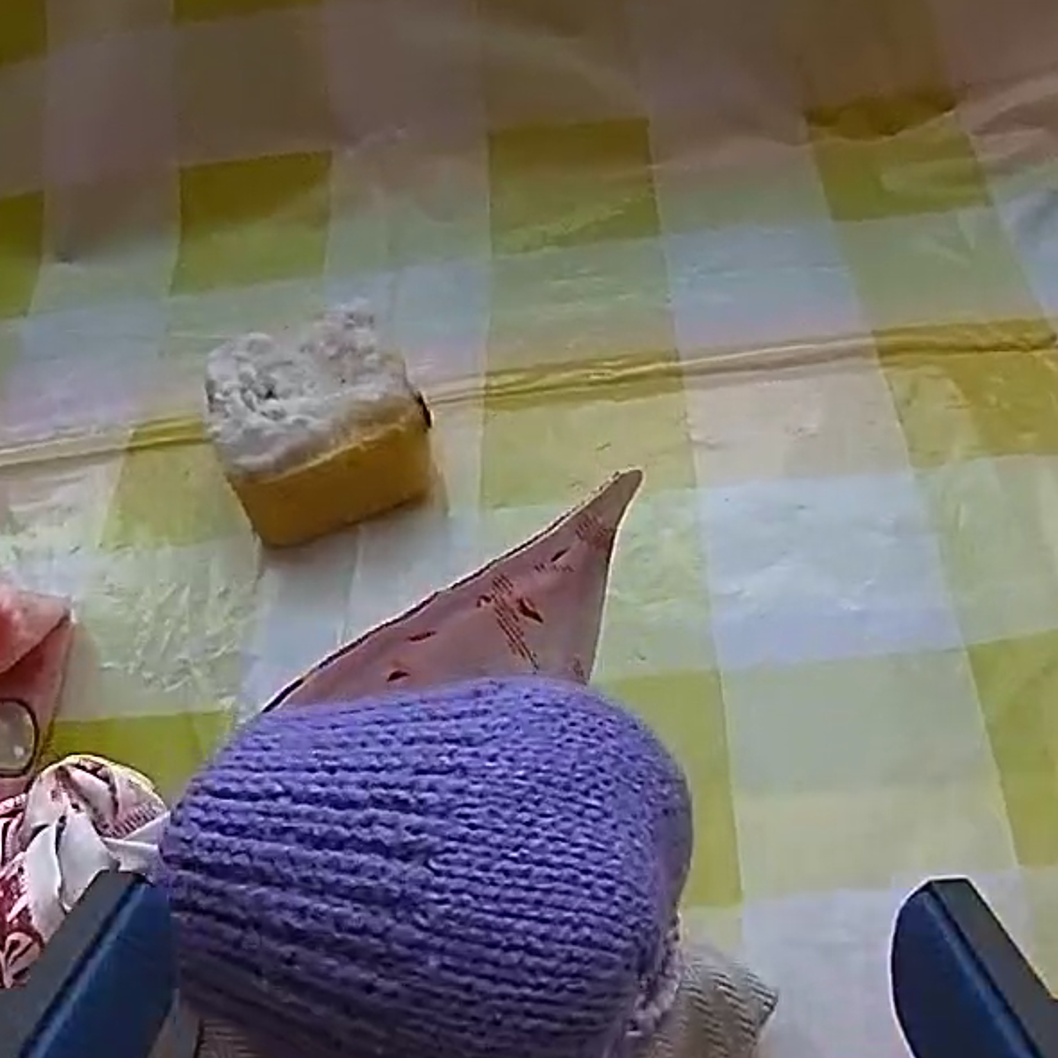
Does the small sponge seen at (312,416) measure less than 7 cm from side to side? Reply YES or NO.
YES

